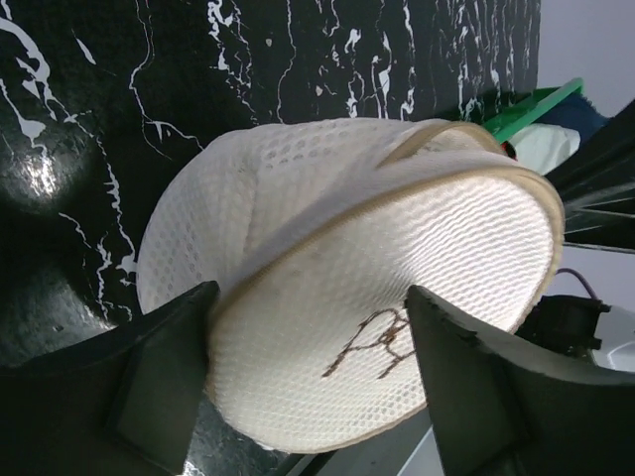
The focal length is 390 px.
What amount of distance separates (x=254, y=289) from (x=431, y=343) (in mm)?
56

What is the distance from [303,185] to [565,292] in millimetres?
820

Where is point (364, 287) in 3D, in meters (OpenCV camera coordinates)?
(0.016, 0.016, 0.135)

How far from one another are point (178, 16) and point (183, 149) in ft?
0.208

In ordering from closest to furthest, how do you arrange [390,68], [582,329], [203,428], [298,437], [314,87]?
[298,437] → [203,428] → [314,87] → [390,68] → [582,329]

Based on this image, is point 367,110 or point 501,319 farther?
point 367,110

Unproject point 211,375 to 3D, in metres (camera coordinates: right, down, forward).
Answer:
(-0.037, 0.046, 0.133)

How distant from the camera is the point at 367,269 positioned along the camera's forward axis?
0.425ft

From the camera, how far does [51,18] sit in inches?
5.93

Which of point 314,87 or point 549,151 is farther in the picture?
point 549,151

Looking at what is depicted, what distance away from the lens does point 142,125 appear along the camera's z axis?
0.182 metres

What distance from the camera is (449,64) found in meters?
0.391

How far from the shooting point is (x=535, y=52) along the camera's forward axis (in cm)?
57.8

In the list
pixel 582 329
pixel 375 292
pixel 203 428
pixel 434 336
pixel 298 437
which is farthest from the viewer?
pixel 582 329

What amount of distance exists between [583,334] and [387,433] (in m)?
0.260

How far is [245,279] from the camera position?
118 mm

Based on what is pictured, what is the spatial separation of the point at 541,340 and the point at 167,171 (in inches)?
18.90

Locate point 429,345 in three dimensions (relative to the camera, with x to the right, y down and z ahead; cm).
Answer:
(3.4, 3.2, 11.9)

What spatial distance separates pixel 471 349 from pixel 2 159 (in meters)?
0.176

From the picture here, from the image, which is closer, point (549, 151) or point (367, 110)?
point (367, 110)

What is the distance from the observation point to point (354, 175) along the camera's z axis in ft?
0.404

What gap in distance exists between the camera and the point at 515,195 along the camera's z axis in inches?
5.32

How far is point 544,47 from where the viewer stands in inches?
23.48
